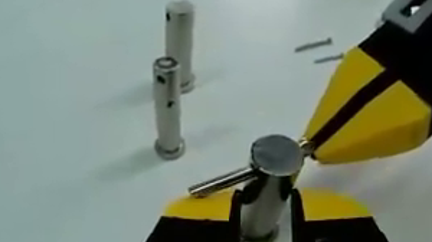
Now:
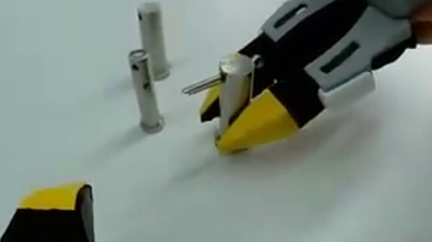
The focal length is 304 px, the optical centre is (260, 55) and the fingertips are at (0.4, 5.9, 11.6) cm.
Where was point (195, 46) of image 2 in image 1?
[218, 60]
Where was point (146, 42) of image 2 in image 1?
[171, 46]
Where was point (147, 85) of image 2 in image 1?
[172, 102]
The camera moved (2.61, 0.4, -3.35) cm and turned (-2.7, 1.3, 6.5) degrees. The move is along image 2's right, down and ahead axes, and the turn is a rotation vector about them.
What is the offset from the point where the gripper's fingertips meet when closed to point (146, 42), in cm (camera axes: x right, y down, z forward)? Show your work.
Same point in image 1: (171, 46)
Lens distortion: too large to triangulate
Estimated depth ≈ 23.7 cm
Right of the camera ≈ -9.4 cm
Down from the camera ≈ -1.1 cm
Offset = (right, down, depth) − fingertips = (-9.4, -1.1, 23.7) − (0.4, 5.9, 11.6) = (-9.8, -7.0, 12.1) cm
Would the fingertips close on that exact spot? no
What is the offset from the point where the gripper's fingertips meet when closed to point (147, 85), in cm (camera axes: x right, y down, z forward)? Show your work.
Same point in image 1: (172, 102)
Lens distortion: too large to triangulate
Estimated depth ≈ 18.6 cm
Right of the camera ≈ -7.3 cm
Down from the camera ≈ 2.0 cm
Offset = (right, down, depth) − fingertips = (-7.3, 2.0, 18.6) − (0.4, 5.9, 11.6) = (-7.7, -3.9, 7.0) cm
Would the fingertips close on that exact spot? no
